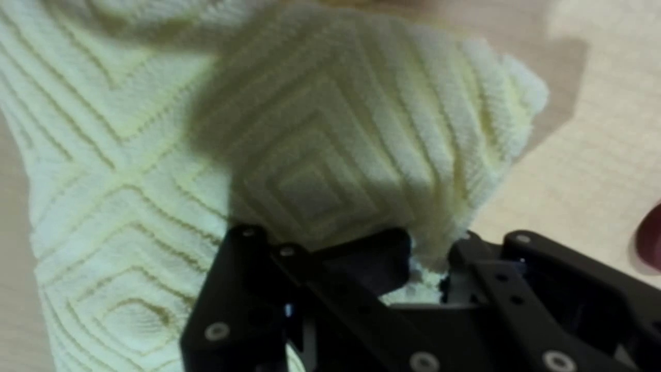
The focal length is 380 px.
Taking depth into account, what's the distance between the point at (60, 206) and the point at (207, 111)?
about 6.6cm
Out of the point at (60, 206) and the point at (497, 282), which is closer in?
the point at (497, 282)
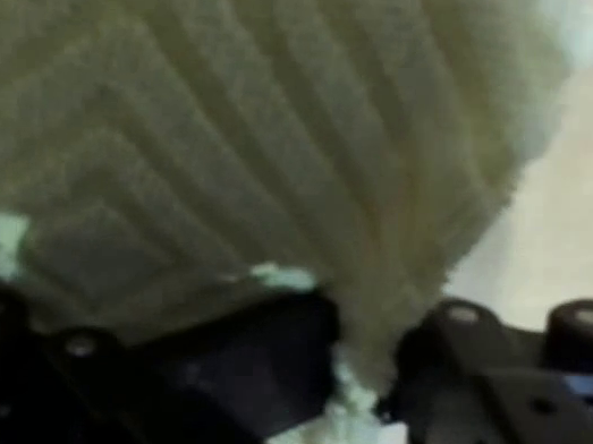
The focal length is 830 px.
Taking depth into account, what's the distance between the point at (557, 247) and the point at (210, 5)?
about 9.7cm
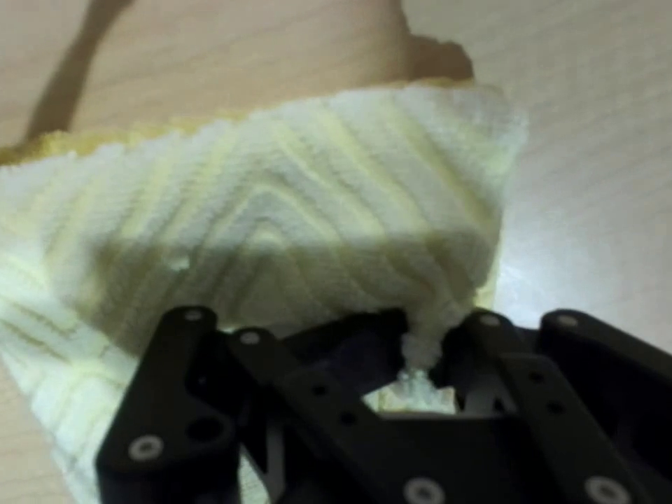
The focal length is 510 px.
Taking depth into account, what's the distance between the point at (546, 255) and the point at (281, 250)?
about 10.0cm
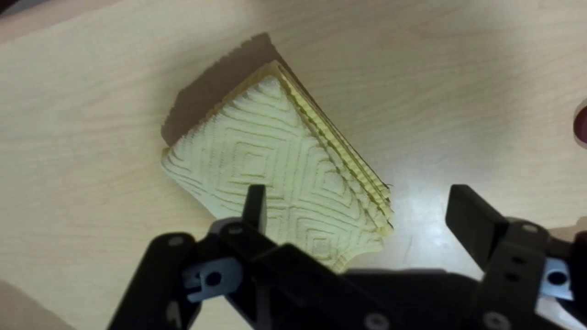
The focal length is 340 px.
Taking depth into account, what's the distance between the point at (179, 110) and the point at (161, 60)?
about 5.3cm
